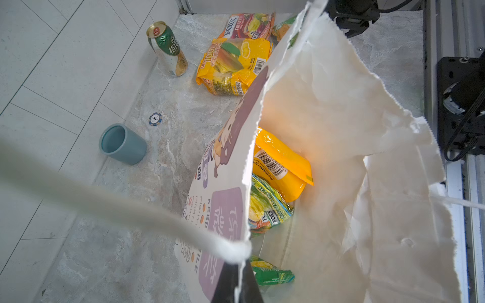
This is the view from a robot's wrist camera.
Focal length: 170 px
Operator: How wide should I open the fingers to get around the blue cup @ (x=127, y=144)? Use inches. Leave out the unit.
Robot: 2.9
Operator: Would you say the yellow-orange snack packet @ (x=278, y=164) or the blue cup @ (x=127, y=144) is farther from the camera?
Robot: blue cup
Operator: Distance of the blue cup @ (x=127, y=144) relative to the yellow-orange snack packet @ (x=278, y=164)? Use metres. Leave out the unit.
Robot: 0.350
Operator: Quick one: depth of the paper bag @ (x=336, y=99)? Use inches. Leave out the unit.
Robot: 6.6
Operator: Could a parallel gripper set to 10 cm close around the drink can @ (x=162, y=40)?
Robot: yes
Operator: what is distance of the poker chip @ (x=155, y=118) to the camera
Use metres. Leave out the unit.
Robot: 0.491
